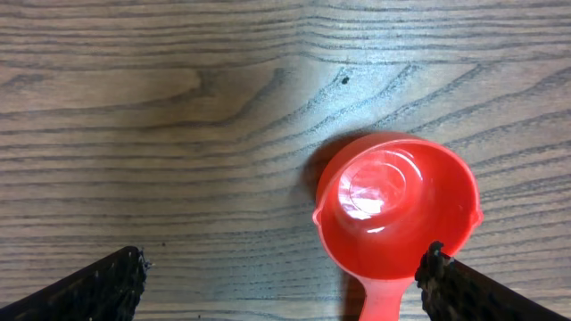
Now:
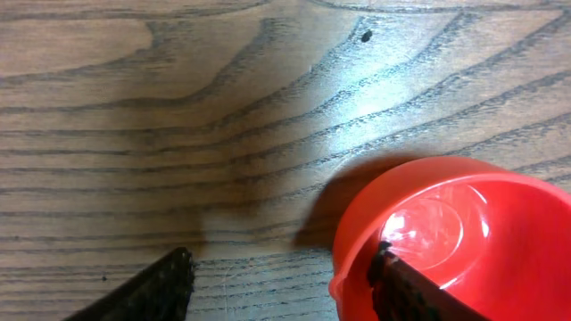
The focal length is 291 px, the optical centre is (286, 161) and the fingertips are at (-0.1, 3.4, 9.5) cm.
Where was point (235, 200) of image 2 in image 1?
[255, 189]
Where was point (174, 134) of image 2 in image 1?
[213, 145]
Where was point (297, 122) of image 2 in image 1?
[298, 137]
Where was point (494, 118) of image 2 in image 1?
[432, 135]
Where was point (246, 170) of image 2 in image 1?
[263, 169]
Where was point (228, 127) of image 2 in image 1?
[251, 140]
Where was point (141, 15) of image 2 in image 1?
[194, 66]
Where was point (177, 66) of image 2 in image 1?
[216, 100]
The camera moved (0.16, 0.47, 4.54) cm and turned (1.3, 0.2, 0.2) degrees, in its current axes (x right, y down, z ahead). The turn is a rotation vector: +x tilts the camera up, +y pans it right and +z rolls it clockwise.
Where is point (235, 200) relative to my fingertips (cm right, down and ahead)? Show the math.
Match in image 1: (255, 189)
Lens distortion: small
Corrected for the turn = (255, 189) rotated by (-1.3, -0.2, -0.2) degrees = (254, 196)
Disparity in x = 254 - 235 = 19 px
Pixels from centre = 254 - 286 = -32 px
Depth = (focal length * move right - pixels from centre * move ahead) / disparity = (291 * 0.16 - (-32) * 4.54) / 19 = (46.56 - (-145.28)) / 19 = 191.84 / 19 = 10.1 cm
Right of the camera = (x - centre x) * depth / focal length = (235 - 286) * 10.1 / 291 = -1.8 cm
Down from the camera = (y - centre y) * depth / focal length = (200 - 161) * 10.1 / 291 = 1.4 cm
From the fingertips = (right, down, depth) - fingertips = (-1.8, 1.4, 10.1) - (-0.1, 3.4, 9.5) = (-1.7, -2.0, 0.6) cm
Between the fingers? maybe
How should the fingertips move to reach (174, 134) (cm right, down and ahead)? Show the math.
Match in image 1: (213, 145)
Lens distortion: small
Corrected for the turn = (213, 145) rotated by (-1.3, -0.2, -0.2) degrees = (212, 152)
Disparity in x = 212 - 174 = 38 px
Pixels from centre = 212 - 286 = -74 px
Depth = (focal length * move right - pixels from centre * move ahead) / disparity = (291 * 0.16 - (-74) * 4.54) / 38 = (46.56 - (-335.96)) / 38 = 382.52 / 38 = 10.1 cm
Right of the camera = (x - centre x) * depth / focal length = (174 - 286) * 10.1 / 291 = -3.9 cm
Down from the camera = (y - centre y) * depth / focal length = (134 - 161) * 10.1 / 291 = -0.9 cm
From the fingertips = (right, down, depth) - fingertips = (-3.9, -0.9, 10.1) - (-0.1, 3.4, 9.5) = (-3.8, -4.3, 0.6) cm
Between the fingers? no
